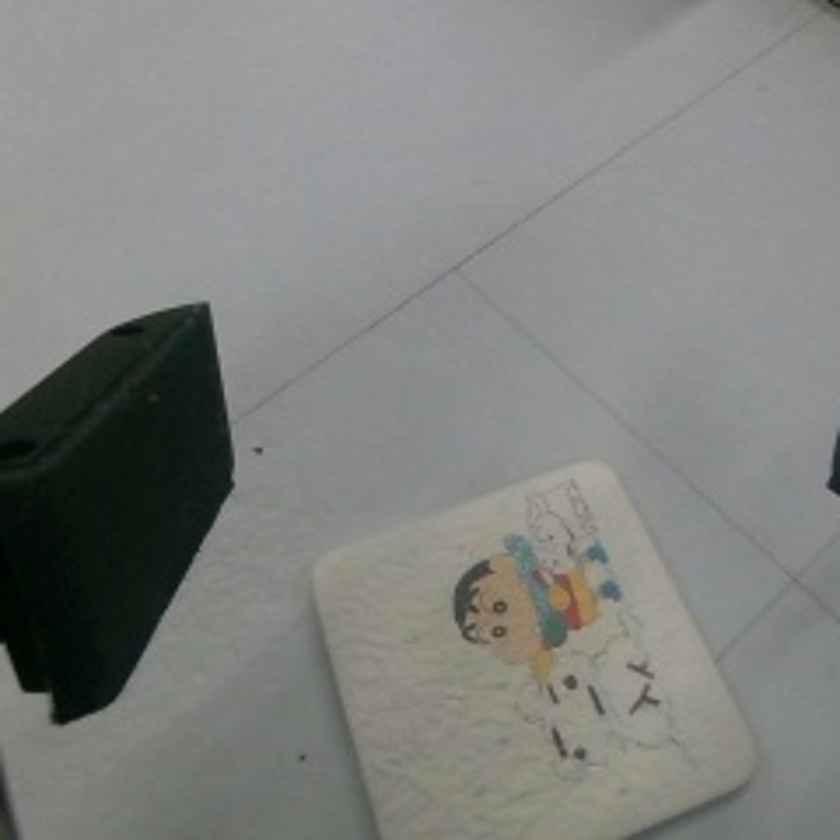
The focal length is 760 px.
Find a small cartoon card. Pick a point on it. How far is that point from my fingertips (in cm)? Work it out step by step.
Where the fingertips would meet: at (516, 387), depth ≈ 10.8 cm
Small cartoon card: at (547, 726), depth ≈ 12.0 cm
Forward = object depth - fingertip depth = 12.0 - 10.8 = 1.2 cm
Right of the fingertips ≈ 0.5 cm
Down from the fingertips ≈ 5.3 cm
Total distance = sqrt(forward^2 + right^2 + down^2) = sqrt(1.2^2 + 0.5^2 + 5.3^2) = 5.5 cm
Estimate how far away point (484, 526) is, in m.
0.14
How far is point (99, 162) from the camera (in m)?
0.19
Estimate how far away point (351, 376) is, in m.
0.16
